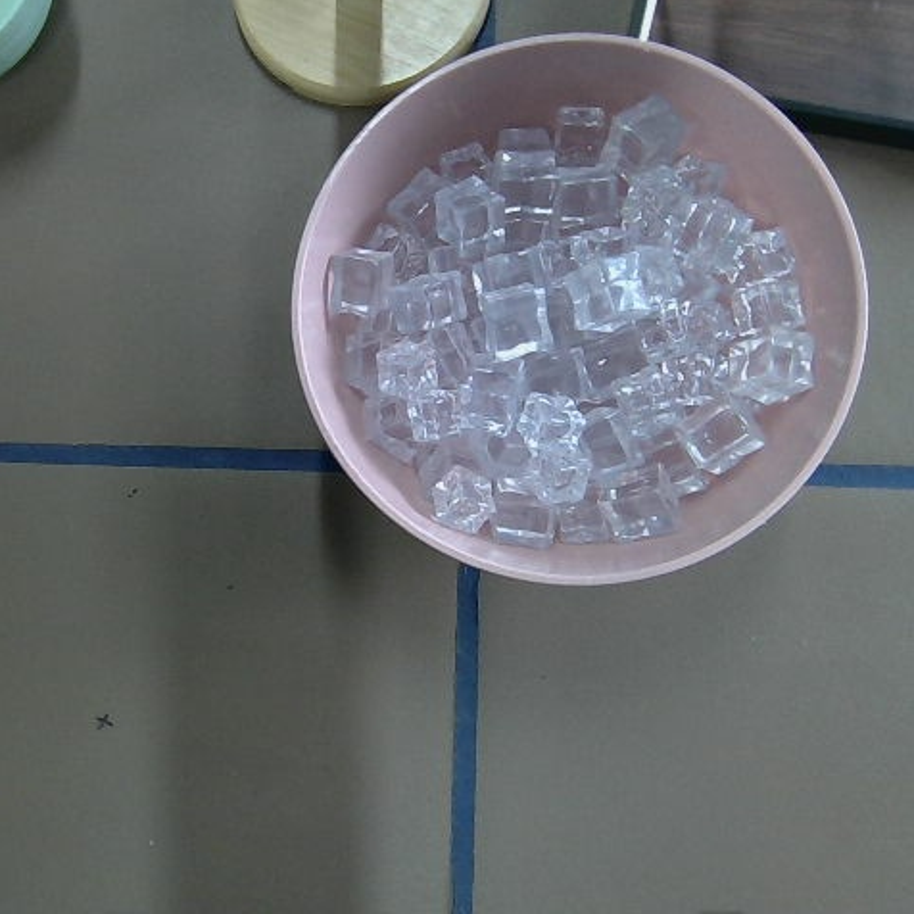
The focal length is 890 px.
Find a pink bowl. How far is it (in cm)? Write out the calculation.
Position in the image: (515, 83)
Endpoints: (292, 309), (865, 309)
Size in pixels = 865 - 292 = 573 px
Physical size ≈ 20.5 cm
Depth = focal length · physical size / size in pixels = 890 · 20.5 / 573 = 31.8 cm
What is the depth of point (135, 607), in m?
0.421
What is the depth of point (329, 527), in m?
0.416
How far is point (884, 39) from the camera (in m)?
0.409
